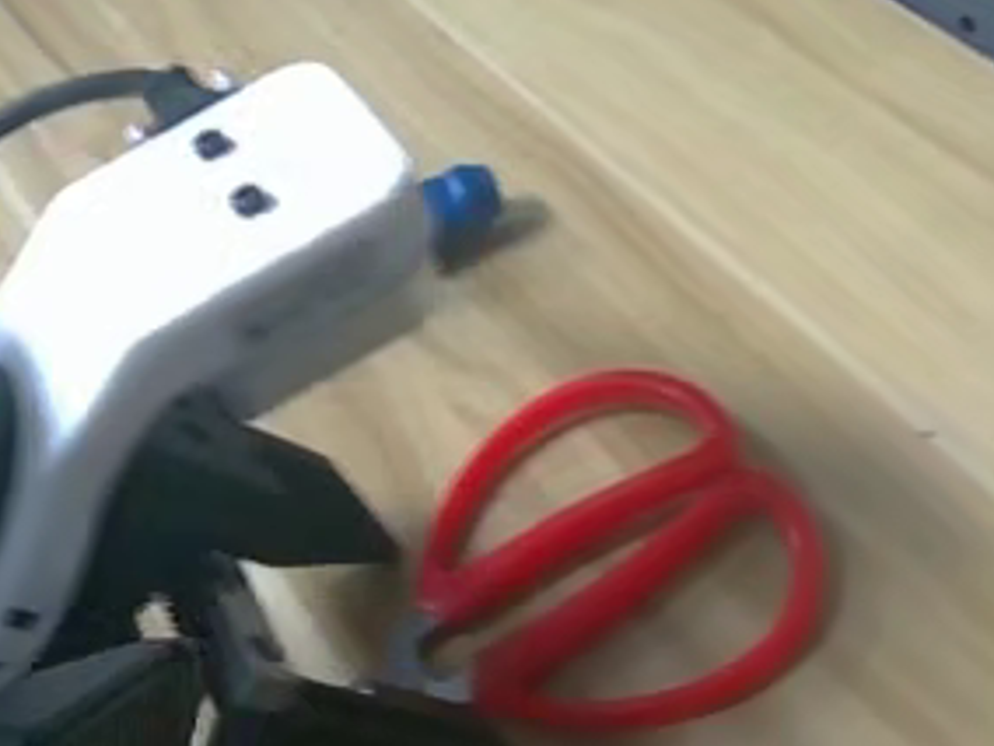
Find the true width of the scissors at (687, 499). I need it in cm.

I'd put it at 9.2 cm.

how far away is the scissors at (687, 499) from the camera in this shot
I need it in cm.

I'd estimate 31.3 cm.

